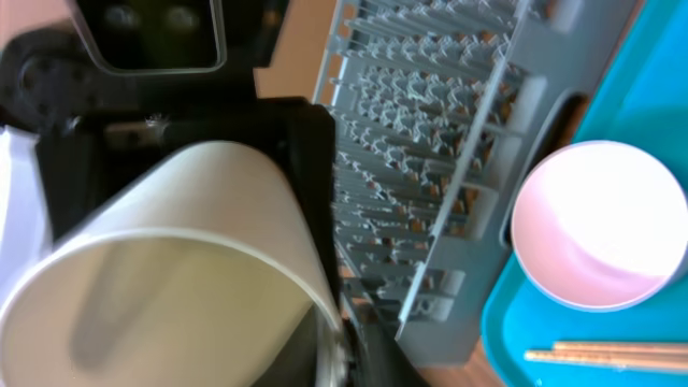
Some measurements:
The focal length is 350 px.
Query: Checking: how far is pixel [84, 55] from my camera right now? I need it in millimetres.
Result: 172 millimetres or so.
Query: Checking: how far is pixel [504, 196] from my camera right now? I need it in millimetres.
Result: 321 millimetres or so.
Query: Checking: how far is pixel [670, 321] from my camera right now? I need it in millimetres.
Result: 235 millimetres or so.
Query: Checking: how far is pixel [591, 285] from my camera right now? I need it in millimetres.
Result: 262 millimetres or so.
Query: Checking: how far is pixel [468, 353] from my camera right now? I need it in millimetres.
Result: 383 millimetres or so.
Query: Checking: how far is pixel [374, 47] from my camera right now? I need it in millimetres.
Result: 657 millimetres or so.
